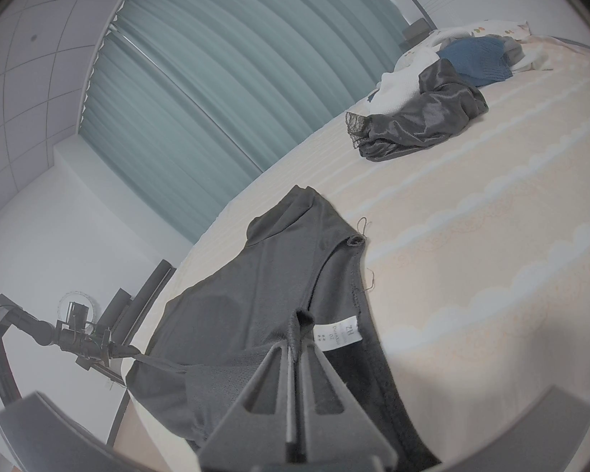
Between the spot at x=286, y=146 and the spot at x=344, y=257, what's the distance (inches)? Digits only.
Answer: 61.3
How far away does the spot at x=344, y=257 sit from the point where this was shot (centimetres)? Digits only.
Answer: 16.6
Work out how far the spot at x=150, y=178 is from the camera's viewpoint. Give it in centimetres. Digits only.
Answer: 184.0
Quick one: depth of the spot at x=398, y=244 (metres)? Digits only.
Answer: 0.142
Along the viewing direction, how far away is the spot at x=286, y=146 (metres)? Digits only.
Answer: 1.509
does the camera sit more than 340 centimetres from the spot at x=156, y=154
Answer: No
